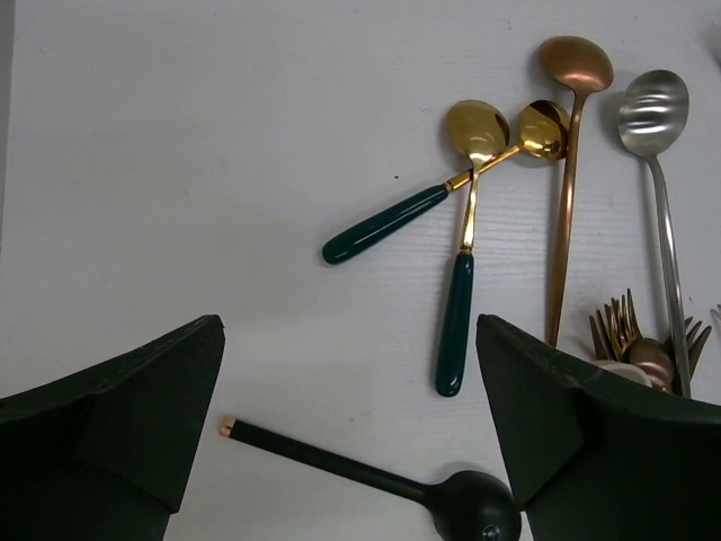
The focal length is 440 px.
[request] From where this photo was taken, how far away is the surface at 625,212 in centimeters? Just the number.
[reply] 28.0
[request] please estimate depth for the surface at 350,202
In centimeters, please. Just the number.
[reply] 26.5
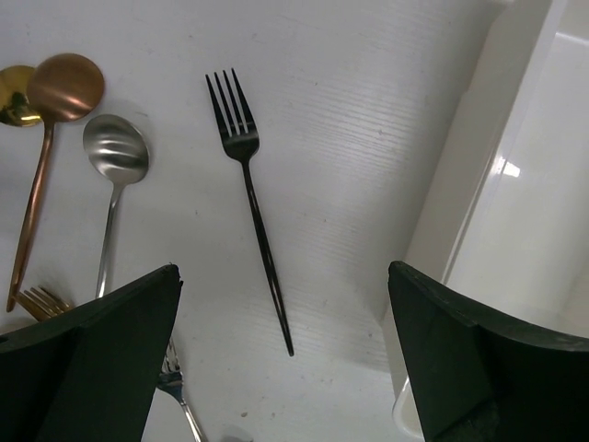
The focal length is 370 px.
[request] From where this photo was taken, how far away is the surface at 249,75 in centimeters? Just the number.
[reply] 25.5
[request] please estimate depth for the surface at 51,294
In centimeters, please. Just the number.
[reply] 29.0
